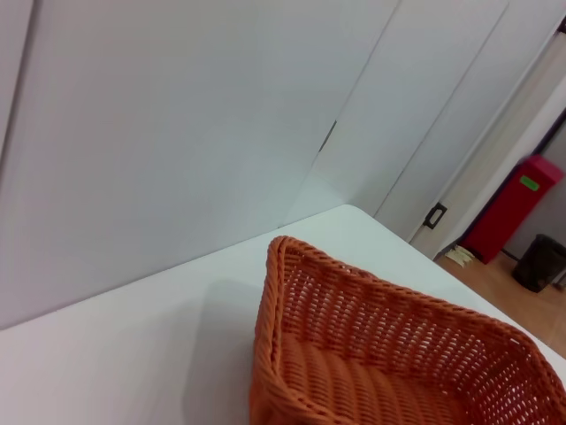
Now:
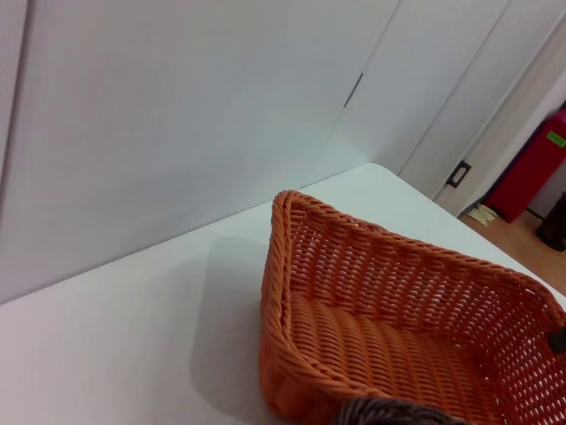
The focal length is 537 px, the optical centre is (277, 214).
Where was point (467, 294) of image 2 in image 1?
[454, 342]
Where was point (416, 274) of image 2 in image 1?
[405, 320]
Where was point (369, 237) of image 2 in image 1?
[360, 283]
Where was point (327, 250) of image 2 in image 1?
[319, 294]
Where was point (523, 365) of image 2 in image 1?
[507, 412]
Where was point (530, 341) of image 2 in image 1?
[514, 389]
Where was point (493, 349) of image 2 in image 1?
[479, 397]
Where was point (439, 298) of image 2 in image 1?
[427, 345]
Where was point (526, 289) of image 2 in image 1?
[511, 339]
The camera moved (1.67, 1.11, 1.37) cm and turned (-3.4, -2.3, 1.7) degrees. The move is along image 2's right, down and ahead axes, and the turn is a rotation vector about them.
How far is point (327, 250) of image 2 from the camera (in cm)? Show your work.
In image 1: (319, 294)
Lens distortion: small
With the camera's turn undone = (319, 294) rotated by (3.4, 2.3, -1.7) degrees = (342, 260)
Parallax in x = 342 - 327 = 15 px
Pixels from centre = 342 - 277 = 65 px
Depth = (focal length * move right - pixels from centre * move ahead) / parallax = (537 * 1.67 - 65 * 1.37) / 15 = (896.79 - 89.05) / 15 = 807.74 / 15 = 53.8 cm
